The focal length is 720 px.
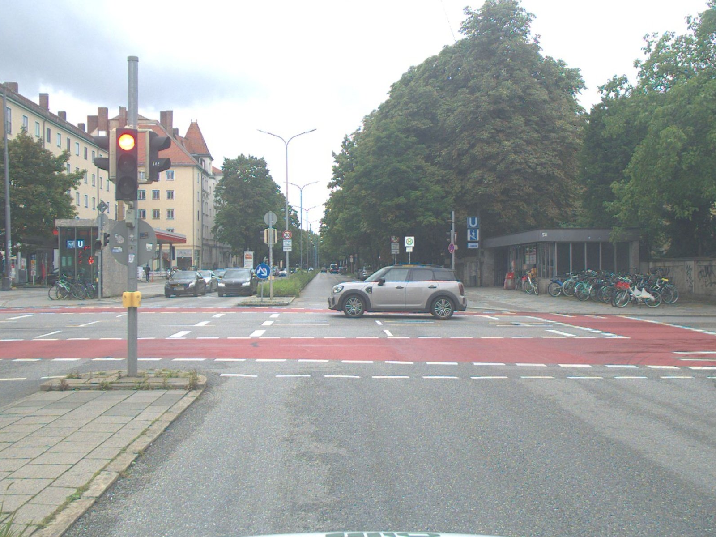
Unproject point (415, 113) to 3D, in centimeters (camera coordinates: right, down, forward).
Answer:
(416, -1065, 5217)

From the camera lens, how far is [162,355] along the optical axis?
1256 centimetres

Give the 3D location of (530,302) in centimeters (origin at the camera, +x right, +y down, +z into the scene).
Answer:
(729, 136, 3069)

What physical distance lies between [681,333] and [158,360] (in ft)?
39.4

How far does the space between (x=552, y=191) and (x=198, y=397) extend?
41996 millimetres

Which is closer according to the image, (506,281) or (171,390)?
(171,390)

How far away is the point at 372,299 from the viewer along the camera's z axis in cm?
2181

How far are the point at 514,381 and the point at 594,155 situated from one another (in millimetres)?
32194

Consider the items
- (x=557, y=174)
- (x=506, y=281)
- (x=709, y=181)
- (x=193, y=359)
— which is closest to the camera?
(x=193, y=359)

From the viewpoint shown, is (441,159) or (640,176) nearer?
(640,176)

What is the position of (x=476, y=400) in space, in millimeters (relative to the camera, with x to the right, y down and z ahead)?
(1395, 1484, 8572)

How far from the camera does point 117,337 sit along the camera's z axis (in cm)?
1597

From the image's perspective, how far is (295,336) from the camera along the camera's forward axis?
16.0 metres

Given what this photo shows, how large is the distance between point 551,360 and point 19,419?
8.33 metres

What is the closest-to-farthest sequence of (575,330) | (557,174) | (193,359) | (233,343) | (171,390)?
(171,390) → (193,359) → (233,343) → (575,330) → (557,174)

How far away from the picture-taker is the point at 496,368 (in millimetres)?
11163

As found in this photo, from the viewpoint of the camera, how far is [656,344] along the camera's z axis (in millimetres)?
14655

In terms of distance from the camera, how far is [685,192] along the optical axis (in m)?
28.9

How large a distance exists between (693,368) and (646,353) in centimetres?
162

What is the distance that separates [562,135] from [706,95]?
2247 cm

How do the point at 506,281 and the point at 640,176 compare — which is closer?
the point at 640,176

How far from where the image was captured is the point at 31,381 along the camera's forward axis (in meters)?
9.99

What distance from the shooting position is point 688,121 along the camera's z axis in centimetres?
2678
